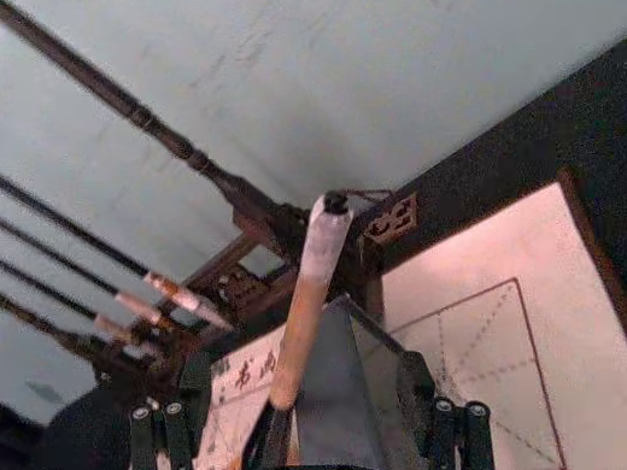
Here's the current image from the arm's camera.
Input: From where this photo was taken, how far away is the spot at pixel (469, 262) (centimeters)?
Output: 29.9 centimeters
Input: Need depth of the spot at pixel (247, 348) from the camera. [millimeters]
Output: 449 millimeters
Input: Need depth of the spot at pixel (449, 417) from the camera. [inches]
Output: 5.5 inches
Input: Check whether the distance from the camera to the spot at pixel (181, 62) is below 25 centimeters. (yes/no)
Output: no
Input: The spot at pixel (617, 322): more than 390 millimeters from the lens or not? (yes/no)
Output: no
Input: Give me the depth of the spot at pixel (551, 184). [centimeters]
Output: 28.2 centimeters
